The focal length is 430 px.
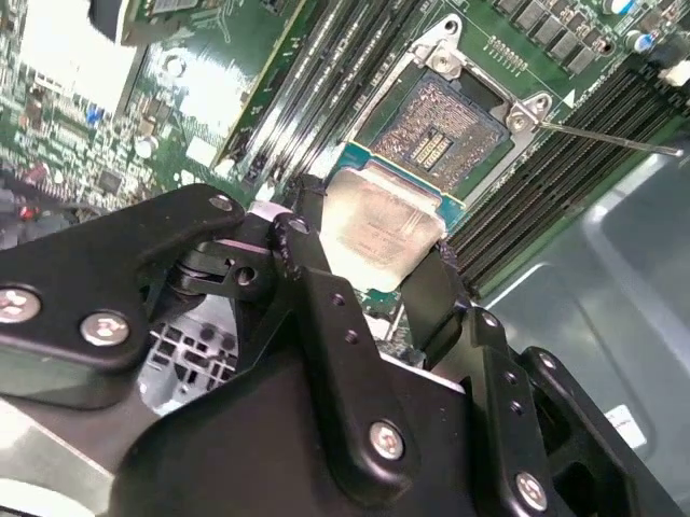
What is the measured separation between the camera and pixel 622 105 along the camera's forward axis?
0.195 metres

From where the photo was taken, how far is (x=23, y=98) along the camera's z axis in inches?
8.22

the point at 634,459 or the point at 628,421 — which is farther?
the point at 628,421

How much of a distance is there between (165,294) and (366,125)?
0.142m

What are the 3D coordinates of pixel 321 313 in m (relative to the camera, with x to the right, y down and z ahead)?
(-0.004, 0.011, 0.080)

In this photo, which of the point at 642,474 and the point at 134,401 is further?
the point at 642,474

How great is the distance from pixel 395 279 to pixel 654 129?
15.3cm

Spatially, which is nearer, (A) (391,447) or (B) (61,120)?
(A) (391,447)

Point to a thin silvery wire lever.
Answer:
[605, 138]

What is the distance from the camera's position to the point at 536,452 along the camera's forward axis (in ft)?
0.248

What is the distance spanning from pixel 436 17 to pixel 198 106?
116mm

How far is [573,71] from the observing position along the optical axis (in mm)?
185

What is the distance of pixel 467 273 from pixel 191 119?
0.571 feet

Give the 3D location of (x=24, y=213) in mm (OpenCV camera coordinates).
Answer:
(-179, -24, 237)

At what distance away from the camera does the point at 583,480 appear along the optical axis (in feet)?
0.290

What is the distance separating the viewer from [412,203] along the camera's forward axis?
0.138 metres

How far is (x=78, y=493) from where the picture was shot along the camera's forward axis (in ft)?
0.180

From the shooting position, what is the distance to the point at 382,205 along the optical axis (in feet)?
0.455
